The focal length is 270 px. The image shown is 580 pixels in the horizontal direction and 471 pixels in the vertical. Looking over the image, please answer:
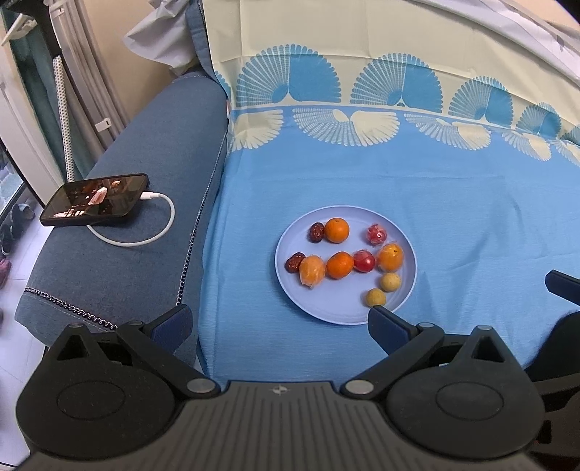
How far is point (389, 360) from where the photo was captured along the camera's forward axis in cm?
7.1

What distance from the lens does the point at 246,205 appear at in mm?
474

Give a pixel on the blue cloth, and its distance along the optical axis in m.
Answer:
[453, 217], 0.413 m

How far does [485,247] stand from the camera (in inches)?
14.20

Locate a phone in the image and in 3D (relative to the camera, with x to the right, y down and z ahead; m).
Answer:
(95, 199), at (-0.226, -0.051, 0.267)

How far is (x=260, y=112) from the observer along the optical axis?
2.053 feet

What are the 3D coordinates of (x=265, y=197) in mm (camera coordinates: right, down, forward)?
(-31, -81, 487)

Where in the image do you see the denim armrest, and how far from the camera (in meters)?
[145,163], 0.341 meters

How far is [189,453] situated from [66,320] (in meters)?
0.246

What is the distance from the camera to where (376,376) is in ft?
0.209

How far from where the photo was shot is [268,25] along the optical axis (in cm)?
49.3

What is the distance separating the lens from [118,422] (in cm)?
4.0

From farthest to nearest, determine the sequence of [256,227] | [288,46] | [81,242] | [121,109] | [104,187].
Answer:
[121,109]
[288,46]
[256,227]
[104,187]
[81,242]

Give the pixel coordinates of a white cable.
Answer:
(145, 242)

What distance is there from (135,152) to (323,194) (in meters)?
0.329

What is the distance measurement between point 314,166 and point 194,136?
0.799ft

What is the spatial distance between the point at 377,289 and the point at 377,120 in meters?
0.480

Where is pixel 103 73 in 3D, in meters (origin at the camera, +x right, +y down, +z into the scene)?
(-0.643, -0.607, 0.664)

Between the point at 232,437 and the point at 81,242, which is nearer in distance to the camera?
the point at 232,437

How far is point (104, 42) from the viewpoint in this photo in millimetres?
602

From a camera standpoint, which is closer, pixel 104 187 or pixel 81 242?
pixel 81 242
